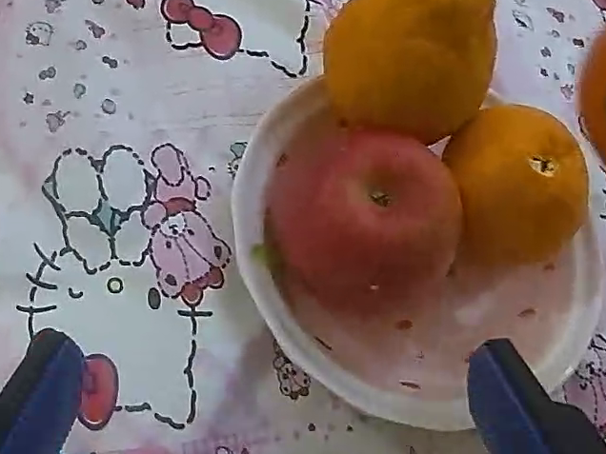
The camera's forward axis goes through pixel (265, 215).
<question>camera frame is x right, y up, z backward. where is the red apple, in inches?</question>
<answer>(1.4, -0.5, -9.0)</answer>
